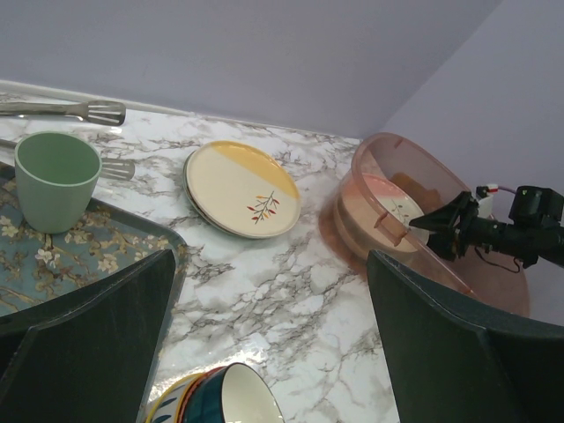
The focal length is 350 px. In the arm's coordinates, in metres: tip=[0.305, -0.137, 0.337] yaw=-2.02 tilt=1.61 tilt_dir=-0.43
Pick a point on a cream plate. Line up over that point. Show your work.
Cream plate: pixel (240, 187)
Where the gripper would land: (127, 414)
Error right in the picture ~ 0.078 m
Error up in the picture ~ 0.344 m
Picture right, in the arm's axes = (cos(yaw), sin(yaw)) = (cos(-2.02), sin(-2.02)) = (-0.434, -0.901)
Picture up, in the arm's axes = (-sin(yaw), cos(yaw)) = (0.901, -0.434)
Move = error right * picture right + error up * picture up = 0.078 * (-0.434, -0.901) + 0.344 * (0.901, -0.434) = (0.276, -0.220) m
Target = tip + move = (0.305, -0.137) + (0.276, -0.220) = (0.581, -0.357) m
Distance to move = sqrt(0.276**2 + (-0.220)**2) = 0.353 m
Already lined up (within 0.02 m)? 0.353 >= 0.02, so no
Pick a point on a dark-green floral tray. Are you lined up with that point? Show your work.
Dark-green floral tray: pixel (44, 266)
Where the gripper would land: (127, 414)
Error right in the picture ~ -0.131 m
Error up in the picture ~ 0.132 m
Picture right, in the arm's axes = (cos(yaw), sin(yaw)) = (cos(-2.02), sin(-2.02)) = (-0.434, -0.901)
Picture up, in the arm's axes = (-sin(yaw), cos(yaw)) = (0.901, -0.434)
Move = error right * picture right + error up * picture up = -0.131 * (-0.434, -0.901) + 0.132 * (0.901, -0.434) = (0.176, 0.061) m
Target = tip + move = (0.305, -0.137) + (0.176, 0.061) = (0.481, -0.076) m
Distance to move = sqrt(0.176**2 + 0.061**2) = 0.186 m
Lined up (within 0.02 m)? 0.186 >= 0.02, so no
